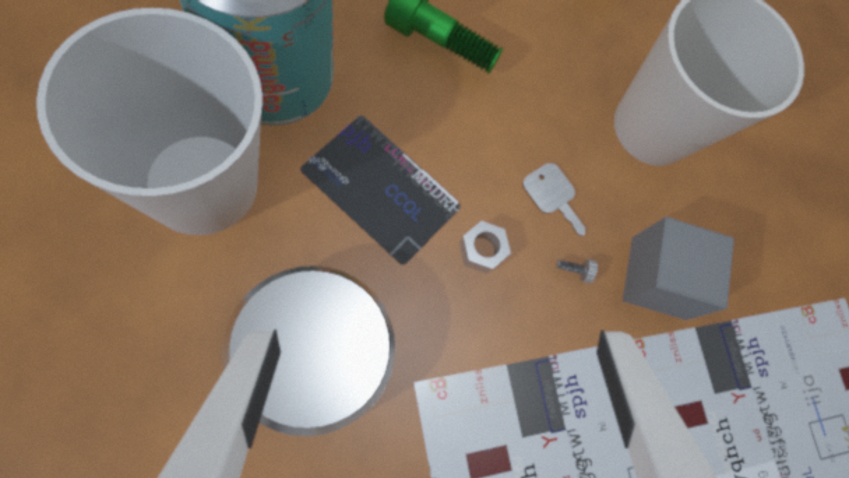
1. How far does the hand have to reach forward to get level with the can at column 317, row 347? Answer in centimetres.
Close to 12.1 cm.
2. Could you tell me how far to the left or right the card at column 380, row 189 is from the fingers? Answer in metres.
It's 0.037 m left.
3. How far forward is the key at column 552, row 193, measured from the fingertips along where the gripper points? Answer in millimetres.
Roughly 236 mm ahead of the tips.
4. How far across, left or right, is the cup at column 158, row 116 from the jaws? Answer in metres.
0.151 m left to line up with the cup at column 158, row 116.
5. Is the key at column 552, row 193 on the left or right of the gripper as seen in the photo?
Right, judging by the image.
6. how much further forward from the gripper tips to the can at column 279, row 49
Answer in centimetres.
Close to 19.6 cm.
